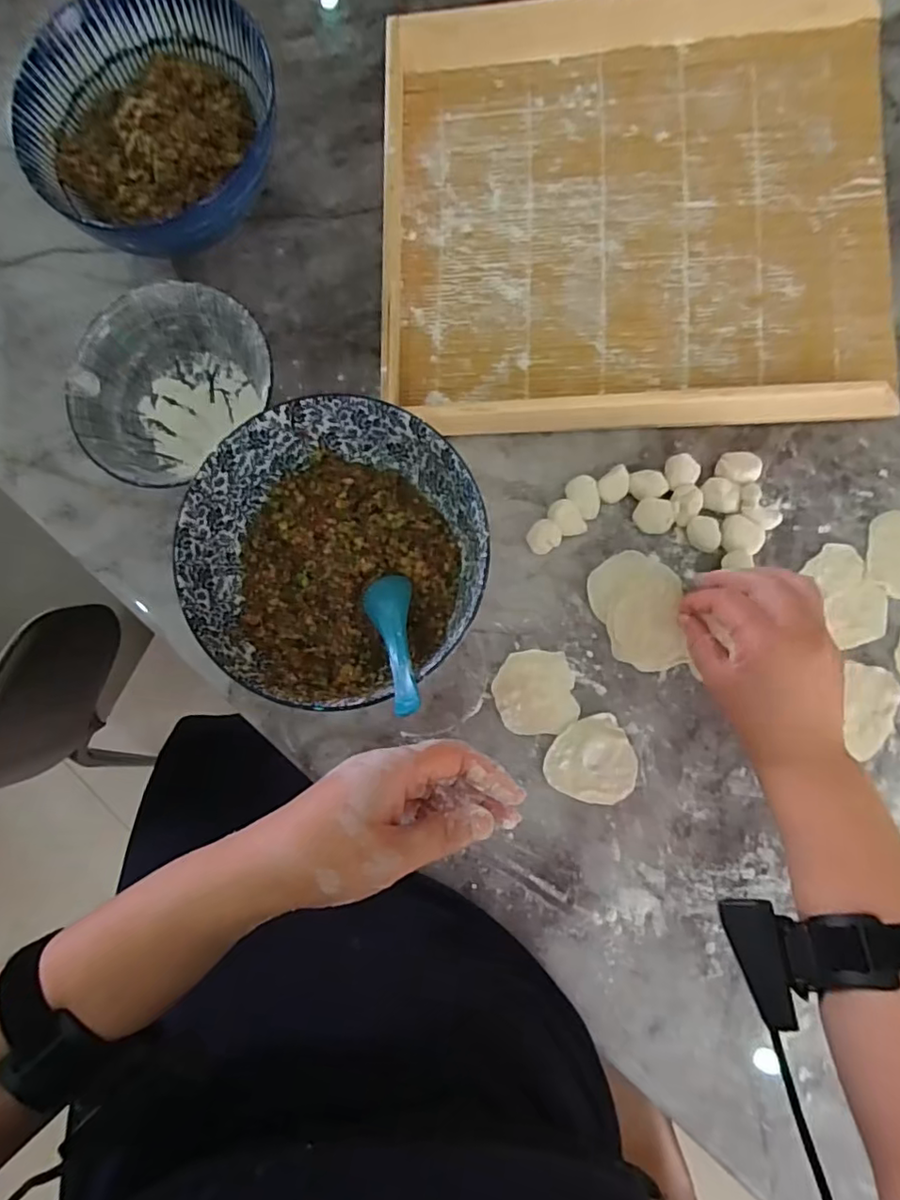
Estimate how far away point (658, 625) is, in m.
0.45
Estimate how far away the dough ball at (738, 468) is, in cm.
45.6
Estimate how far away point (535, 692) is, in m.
0.46
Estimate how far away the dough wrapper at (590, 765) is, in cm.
45.8
